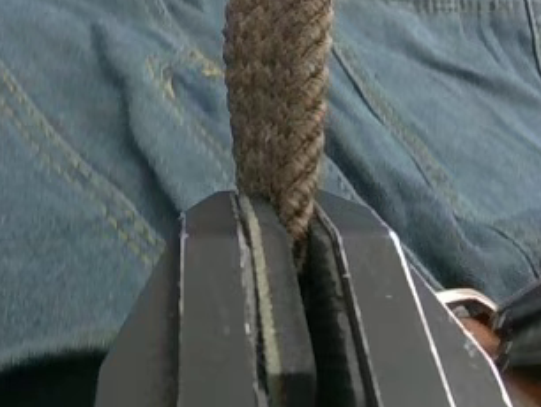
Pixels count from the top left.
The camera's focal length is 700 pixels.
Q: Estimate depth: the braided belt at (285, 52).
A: 84mm or so.
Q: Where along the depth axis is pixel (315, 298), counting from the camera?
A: Its depth is about 71mm.
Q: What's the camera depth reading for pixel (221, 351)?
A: Approximately 61mm.
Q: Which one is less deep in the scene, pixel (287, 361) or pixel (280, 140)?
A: Pixel (287, 361), I think.
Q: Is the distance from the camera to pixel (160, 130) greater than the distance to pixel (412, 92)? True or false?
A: False
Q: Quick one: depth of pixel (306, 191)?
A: Estimated at 79mm.
